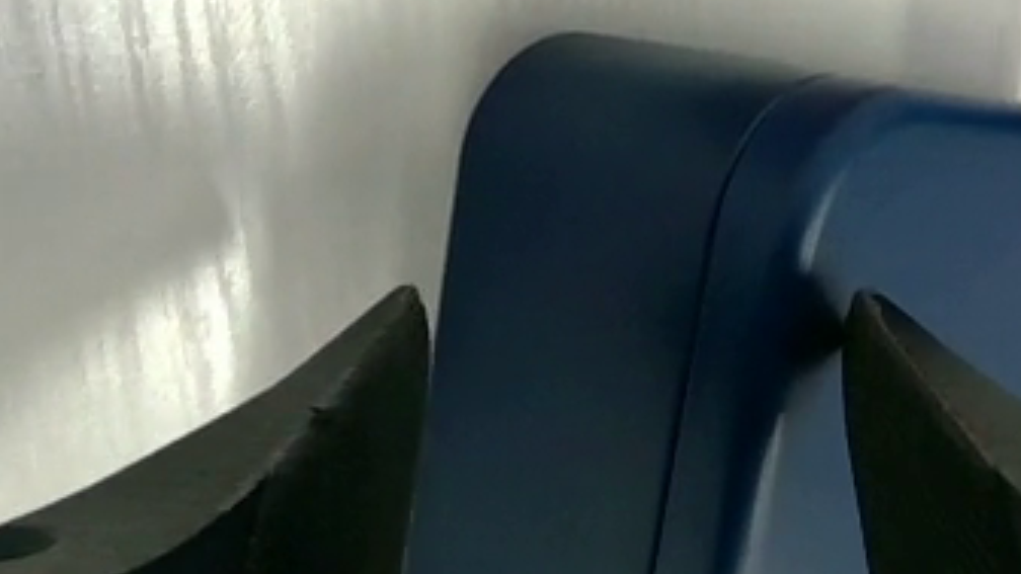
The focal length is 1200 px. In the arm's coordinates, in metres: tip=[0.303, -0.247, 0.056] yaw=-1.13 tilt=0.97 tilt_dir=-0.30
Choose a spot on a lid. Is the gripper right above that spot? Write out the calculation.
Lid: pixel (685, 566)
Going straight down, the gripper lands at: (513, 282)
Error right in the picture ≈ 0.002 m
Error up in the picture ≈ -0.032 m
Picture right, in the arm's axes = (cos(yaw), sin(yaw)) = (cos(-1.13), sin(-1.13)) = (0.427, -0.904)
Picture up, in the arm's axes = (-sin(yaw), cos(yaw)) = (0.904, 0.427)
Move = error right × picture right + error up × picture up = 0.002 × (0.427, -0.904) + (-0.032) × (0.904, 0.427) = (-0.028, -0.015) m
New position = tip + move = (0.303, -0.247) + (-0.028, -0.015) = (0.275, -0.262) m
Length of the move = √((-0.028)² + (-0.015)²) = 0.032 m
Lined up (within 0.02 m)? 0.032 ≥ 0.02, so no
